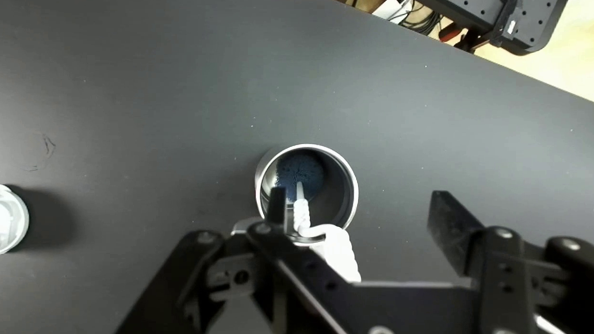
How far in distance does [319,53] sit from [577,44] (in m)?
1.409

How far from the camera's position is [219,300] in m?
0.116

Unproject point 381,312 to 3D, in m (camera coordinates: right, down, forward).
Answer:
(0.018, 0.031, 0.075)

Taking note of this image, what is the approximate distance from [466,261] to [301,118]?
401 millimetres

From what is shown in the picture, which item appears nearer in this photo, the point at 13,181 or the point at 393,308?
the point at 393,308

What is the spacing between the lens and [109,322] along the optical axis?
504mm

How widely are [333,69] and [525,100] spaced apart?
1.003 feet

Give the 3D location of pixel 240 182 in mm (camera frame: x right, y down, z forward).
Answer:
(-82, 23, 512)

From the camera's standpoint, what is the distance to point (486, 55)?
1.904ft

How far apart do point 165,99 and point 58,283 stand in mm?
301

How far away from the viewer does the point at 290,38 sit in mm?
508

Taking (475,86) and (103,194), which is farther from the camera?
(475,86)

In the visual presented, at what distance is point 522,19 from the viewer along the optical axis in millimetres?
543

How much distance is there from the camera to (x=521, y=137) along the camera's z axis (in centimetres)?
55.0

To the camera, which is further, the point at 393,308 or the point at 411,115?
the point at 411,115

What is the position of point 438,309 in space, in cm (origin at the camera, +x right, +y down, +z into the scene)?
(3.5, 3.5, 8.8)

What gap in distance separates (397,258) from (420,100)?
0.799 ft

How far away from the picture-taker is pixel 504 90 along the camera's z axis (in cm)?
54.4

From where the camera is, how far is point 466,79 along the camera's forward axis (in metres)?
0.537

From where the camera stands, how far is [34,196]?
48.6 centimetres

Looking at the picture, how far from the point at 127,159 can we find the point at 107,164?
0.028m
